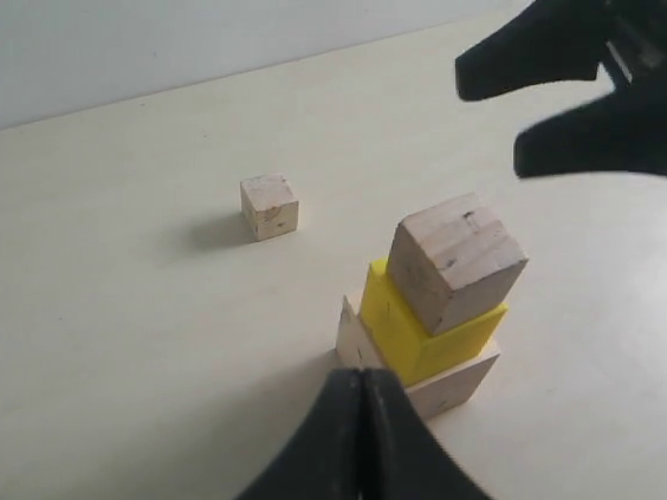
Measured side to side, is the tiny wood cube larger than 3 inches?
No
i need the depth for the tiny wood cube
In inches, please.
The camera is separated from the tiny wood cube by 19 inches.
